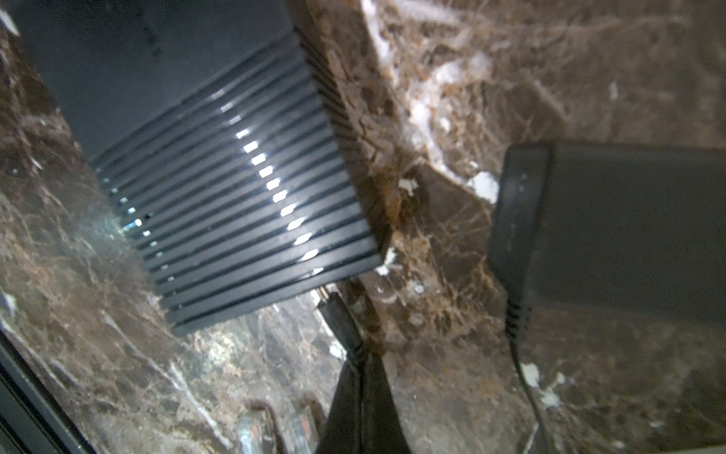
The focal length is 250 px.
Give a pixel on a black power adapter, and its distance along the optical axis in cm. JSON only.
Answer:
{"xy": [609, 228], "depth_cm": 5.1}

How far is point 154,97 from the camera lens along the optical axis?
6.2cm

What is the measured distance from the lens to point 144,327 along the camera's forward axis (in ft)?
0.368

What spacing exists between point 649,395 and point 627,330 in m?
0.025

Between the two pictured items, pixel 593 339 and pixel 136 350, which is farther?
pixel 136 350

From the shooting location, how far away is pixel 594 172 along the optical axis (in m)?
0.050

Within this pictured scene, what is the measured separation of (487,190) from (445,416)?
0.269 ft

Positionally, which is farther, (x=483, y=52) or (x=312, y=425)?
(x=312, y=425)

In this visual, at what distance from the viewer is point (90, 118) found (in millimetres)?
66

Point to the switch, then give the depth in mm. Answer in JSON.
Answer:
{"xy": [235, 188], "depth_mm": 62}

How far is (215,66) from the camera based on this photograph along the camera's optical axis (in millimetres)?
58

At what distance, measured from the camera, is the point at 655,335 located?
8.0cm

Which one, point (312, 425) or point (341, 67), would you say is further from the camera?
point (312, 425)

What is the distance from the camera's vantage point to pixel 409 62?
73 mm

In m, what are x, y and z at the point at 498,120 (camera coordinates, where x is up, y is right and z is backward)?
(0.028, 0.039, -0.073)

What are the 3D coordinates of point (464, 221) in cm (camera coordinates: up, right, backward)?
(0.1, 3.2, -8.0)

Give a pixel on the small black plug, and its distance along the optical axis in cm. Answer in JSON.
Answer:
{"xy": [339, 318], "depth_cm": 8.6}

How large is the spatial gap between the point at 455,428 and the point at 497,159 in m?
0.095

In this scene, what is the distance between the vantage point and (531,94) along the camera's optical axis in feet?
0.231

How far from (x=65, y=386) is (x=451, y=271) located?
0.647 ft
